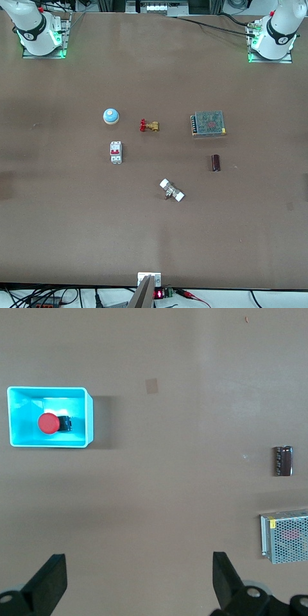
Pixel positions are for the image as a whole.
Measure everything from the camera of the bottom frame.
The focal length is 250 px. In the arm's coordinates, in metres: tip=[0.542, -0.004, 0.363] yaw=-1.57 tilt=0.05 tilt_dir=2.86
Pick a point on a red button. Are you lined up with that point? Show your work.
Red button: pixel (49, 422)
Where the gripper would land: (154, 469)
Gap right in the picture ≈ -0.184 m
Gap up in the picture ≈ 0.102 m
Picture right, in the arm's axes = (cos(yaw), sin(yaw)) = (cos(-1.57), sin(-1.57)) = (0.001, -1.000)
Picture up, in the arm's axes = (-sin(yaw), cos(yaw)) = (1.000, 0.001)
Move = gap right × picture right + gap up × picture up = -0.184 × (0.001, -1.000) + 0.102 × (1.000, 0.001) = (0.102, 0.184) m
Goal = tip + move = (0.542, -0.004) + (0.102, 0.184) = (0.644, 0.180) m
Length of the move = √(0.102² + 0.184²) = 0.210 m
Lined up (within 0.02 m)? 0.210 ≥ 0.02, so no
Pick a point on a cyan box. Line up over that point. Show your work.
Cyan box: pixel (46, 444)
Where the gripper would land: (154, 469)
Gap right in the picture ≈ -0.204 m
Gap up in the picture ≈ 0.062 m
Picture right, in the arm's axes = (cos(yaw), sin(yaw)) = (cos(-1.57), sin(-1.57)) = (0.001, -1.000)
Picture up, in the arm's axes = (-sin(yaw), cos(yaw)) = (1.000, 0.001)
Move = gap right × picture right + gap up × picture up = -0.204 × (0.001, -1.000) + 0.062 × (1.000, 0.001) = (0.062, 0.204) m
Goal = tip + move = (0.542, -0.004) + (0.062, 0.204) = (0.604, 0.200) m
Length of the move = √(0.062² + 0.204²) = 0.213 m
Lined up already (within 0.02 m)? 0.213 ≥ 0.02, so no
